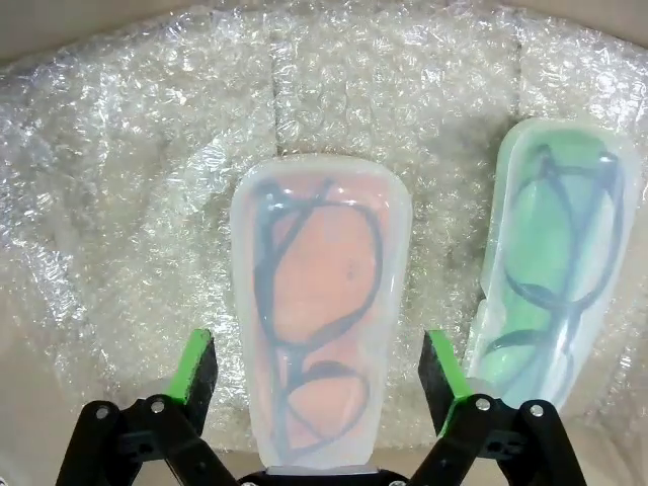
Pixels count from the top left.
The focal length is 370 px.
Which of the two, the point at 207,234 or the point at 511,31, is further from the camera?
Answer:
point at 207,234
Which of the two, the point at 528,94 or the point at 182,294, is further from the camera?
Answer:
point at 182,294
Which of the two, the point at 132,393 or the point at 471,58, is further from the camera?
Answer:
point at 132,393
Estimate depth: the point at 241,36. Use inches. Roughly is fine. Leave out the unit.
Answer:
5
